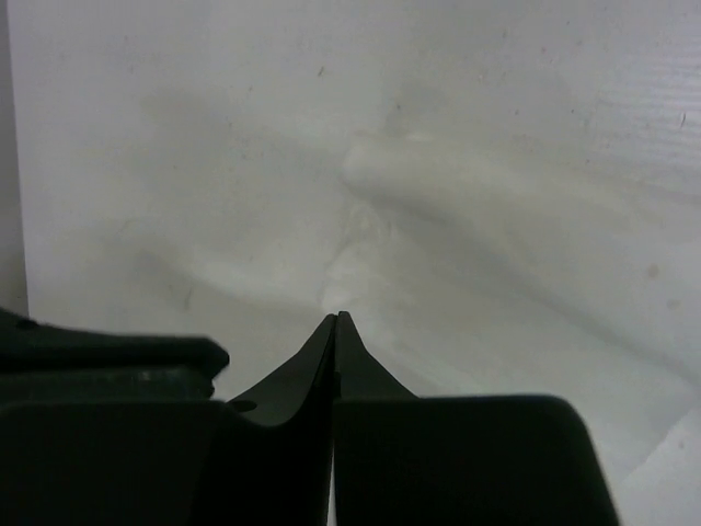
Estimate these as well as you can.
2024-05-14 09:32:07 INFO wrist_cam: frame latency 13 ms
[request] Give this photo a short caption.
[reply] Dark gripper over whitish folds
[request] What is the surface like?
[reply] It is a pale, whitish surface dotted with small dark specks.
[request] Checking: how far is the point at pixel <460, 219> from my camera right now? Report lengths in centimetres. Number only.
[reply] 21.5
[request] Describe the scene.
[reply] A dark gripper reaches in from the bottom of the view, its tip pointing toward a pale, whitish surface. Something whitish and translucent, with soft folds, seems to lie across the surface. Small dark specks are scattered around.
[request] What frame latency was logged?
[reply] 13 ms
